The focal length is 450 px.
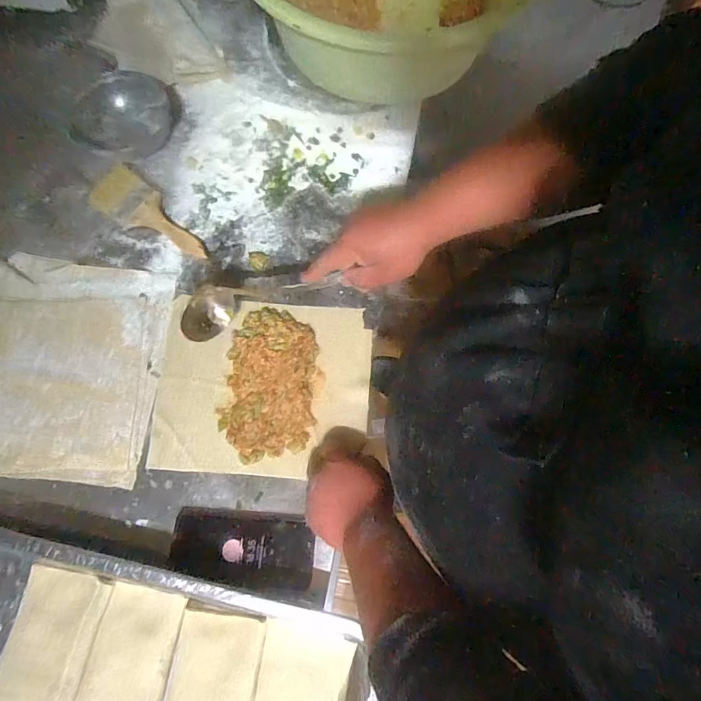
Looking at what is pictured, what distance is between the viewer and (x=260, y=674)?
47.1cm

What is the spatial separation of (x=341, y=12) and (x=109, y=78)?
0.383 meters

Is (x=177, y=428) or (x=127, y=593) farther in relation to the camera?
(x=177, y=428)

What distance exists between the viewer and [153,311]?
61.2 centimetres

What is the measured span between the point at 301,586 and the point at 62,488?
0.314m

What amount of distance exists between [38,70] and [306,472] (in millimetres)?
724

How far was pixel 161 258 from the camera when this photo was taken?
632 millimetres

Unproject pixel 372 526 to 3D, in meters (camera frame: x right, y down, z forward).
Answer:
(0.021, 0.168, 0.427)

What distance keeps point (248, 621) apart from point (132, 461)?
0.771 feet

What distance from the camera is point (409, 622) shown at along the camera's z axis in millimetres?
319

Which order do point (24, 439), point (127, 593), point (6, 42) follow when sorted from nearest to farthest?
1. point (127, 593)
2. point (24, 439)
3. point (6, 42)

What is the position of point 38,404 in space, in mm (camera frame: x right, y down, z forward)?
(-394, 69, 563)

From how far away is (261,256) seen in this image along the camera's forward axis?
0.641 metres

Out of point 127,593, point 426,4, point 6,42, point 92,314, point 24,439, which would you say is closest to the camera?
point 127,593

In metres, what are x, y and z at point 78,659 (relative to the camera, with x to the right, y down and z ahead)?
(-0.290, 0.329, 0.475)

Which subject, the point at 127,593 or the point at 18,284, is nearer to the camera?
the point at 127,593

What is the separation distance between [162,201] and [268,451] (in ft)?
1.303

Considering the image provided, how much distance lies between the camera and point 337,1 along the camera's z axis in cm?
71.3

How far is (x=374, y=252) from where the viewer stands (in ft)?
1.495

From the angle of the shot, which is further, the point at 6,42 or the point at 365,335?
the point at 6,42

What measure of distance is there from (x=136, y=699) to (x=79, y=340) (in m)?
0.423

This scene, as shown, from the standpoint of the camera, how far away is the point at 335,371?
0.586 meters

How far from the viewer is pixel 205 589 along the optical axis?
47.0 cm
